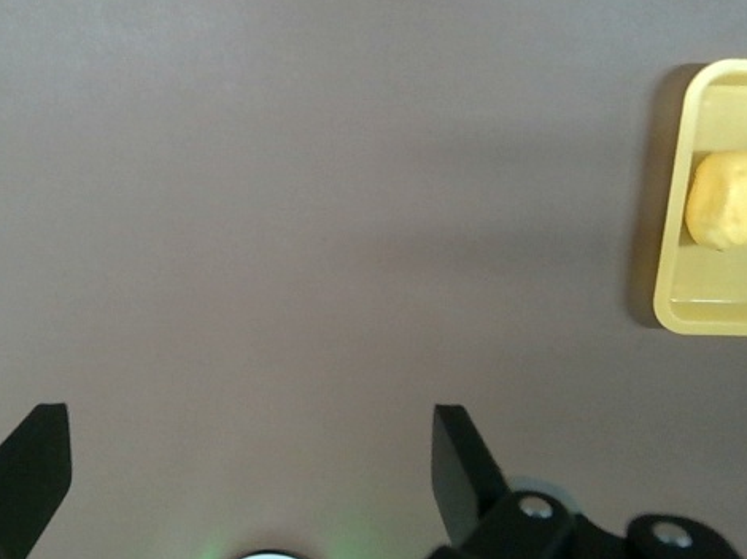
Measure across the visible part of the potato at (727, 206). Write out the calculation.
True size ≈ 9.1 cm
Opposite edges: (717, 250), (741, 151)
Size in pixels = √((741 − 717)² + (250 − 151)²) = 102 px
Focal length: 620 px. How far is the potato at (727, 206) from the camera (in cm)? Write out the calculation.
Depth = focal length × true size / size in pixels = 620 × 9.1 / 102 = 55.3 cm
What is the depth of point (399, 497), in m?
0.674
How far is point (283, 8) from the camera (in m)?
0.563
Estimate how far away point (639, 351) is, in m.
0.624
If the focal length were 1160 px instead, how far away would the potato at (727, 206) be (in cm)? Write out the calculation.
Depth = focal length × true size / size in pixels = 1160 × 9.1 / 102 = 103.5 cm
